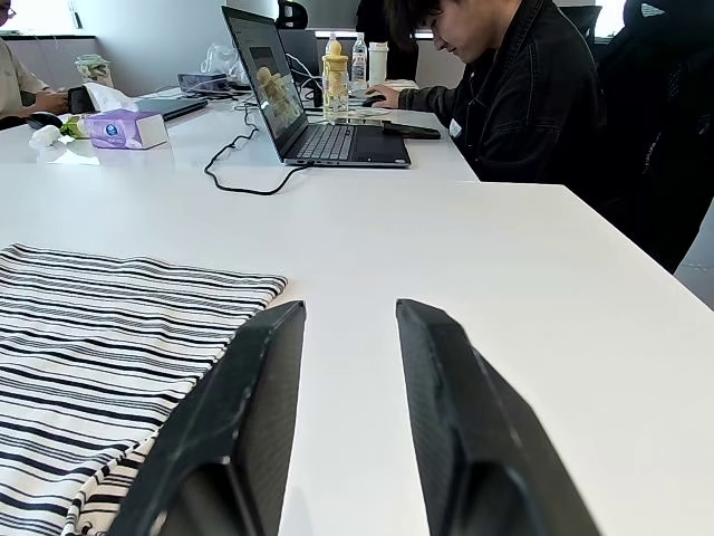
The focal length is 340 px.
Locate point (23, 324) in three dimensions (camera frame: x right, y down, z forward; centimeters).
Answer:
(-27.4, 3.0, 27.7)

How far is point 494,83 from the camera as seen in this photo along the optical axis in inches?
30.00

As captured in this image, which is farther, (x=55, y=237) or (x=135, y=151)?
(x=135, y=151)

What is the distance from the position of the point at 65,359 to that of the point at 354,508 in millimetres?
232

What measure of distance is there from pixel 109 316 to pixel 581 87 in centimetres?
89.4

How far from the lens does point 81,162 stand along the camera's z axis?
0.64 m

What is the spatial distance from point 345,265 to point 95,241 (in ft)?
0.96

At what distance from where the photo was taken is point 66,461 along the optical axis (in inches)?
7.43

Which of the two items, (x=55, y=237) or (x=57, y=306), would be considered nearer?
(x=57, y=306)

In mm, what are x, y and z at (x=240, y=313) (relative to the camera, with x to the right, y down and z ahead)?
(-102, 22, 299)

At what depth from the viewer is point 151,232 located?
1.367ft

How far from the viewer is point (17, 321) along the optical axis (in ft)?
0.92

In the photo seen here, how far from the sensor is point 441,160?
712mm

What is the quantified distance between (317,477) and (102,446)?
0.13 m

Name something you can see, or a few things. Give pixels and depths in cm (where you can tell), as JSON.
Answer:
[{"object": "laptop", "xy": [304, 123], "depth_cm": 85.0}, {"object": "black cable", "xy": [241, 190]}]

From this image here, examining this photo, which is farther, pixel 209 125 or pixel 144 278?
pixel 209 125

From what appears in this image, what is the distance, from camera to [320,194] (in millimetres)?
530

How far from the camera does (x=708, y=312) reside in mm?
328
